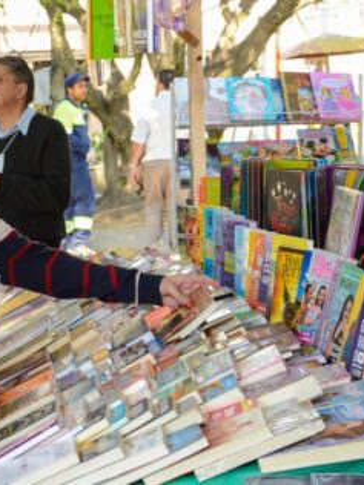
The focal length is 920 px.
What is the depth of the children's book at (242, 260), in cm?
281.6
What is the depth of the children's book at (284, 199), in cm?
277.3
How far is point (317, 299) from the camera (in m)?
2.26
